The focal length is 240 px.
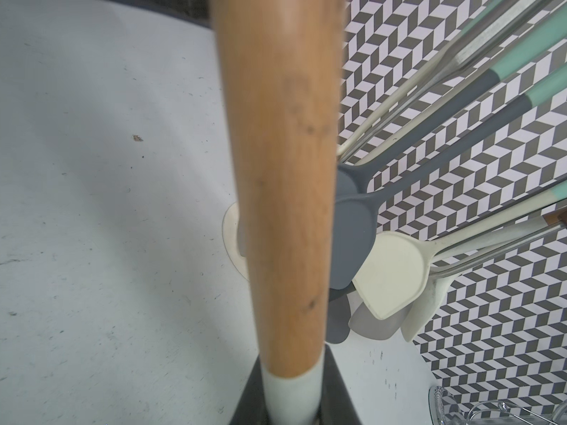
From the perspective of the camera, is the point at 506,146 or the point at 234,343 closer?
the point at 234,343

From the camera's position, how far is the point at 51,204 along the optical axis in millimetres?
196

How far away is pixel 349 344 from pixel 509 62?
0.419 m

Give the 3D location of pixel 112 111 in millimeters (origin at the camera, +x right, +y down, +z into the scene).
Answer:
(-212, -117, 290)

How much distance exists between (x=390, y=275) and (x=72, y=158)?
0.361 meters

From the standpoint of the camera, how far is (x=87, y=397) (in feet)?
0.520

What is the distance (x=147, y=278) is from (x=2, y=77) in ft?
0.725

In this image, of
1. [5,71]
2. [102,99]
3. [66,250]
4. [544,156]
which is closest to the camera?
[66,250]

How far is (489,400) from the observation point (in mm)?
534

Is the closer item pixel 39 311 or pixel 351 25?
pixel 39 311

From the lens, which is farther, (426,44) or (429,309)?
(426,44)

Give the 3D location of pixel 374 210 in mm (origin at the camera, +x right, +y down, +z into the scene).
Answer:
(88, -1, 236)

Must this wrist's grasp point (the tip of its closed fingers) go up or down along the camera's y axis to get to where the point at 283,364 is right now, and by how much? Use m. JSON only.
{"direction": "up", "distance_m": 0.022}

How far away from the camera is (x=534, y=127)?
41.4 cm

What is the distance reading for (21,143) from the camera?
0.660ft

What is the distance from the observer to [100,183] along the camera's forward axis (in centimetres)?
23.5

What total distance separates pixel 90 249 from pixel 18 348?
0.076m

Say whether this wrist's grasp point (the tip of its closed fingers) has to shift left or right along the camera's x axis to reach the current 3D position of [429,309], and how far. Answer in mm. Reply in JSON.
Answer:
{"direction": "right", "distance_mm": 178}

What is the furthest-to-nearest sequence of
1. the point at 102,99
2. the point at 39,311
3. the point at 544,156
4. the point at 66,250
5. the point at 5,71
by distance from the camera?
the point at 544,156 → the point at 102,99 → the point at 5,71 → the point at 66,250 → the point at 39,311

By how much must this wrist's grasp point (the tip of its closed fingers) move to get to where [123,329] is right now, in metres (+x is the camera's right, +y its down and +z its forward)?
(-0.137, 0.039, 0.100)

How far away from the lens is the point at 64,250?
0.617 ft

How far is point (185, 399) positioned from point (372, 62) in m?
0.573

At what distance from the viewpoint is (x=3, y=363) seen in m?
0.139

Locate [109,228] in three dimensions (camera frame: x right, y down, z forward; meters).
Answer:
(-0.169, 0.015, 0.223)

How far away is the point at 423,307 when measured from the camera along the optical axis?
30.4 cm

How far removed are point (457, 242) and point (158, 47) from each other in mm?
541

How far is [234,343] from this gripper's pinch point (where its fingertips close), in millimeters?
201
